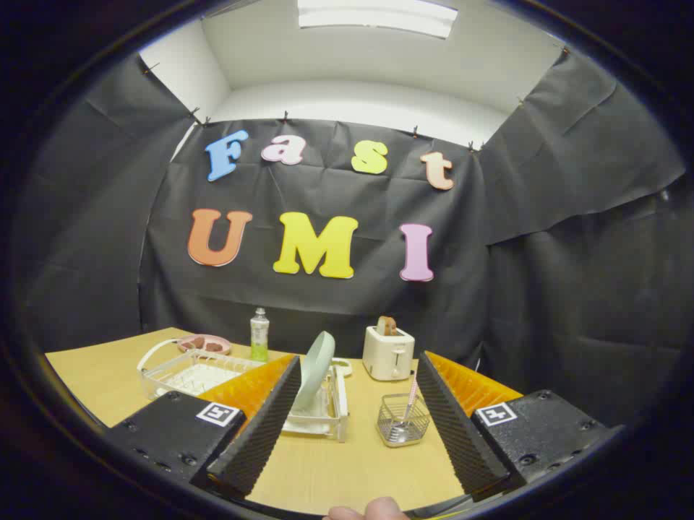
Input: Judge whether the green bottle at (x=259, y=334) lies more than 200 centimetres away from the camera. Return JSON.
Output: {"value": false}
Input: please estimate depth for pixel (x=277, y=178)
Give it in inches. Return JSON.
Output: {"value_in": 42.4}
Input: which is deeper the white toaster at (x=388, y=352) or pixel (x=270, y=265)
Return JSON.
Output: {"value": "pixel (x=270, y=265)"}
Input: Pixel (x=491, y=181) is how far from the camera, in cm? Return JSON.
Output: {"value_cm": 103.2}
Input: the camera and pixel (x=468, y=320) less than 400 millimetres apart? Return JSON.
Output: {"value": false}
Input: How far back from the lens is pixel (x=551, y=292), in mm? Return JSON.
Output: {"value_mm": 566}
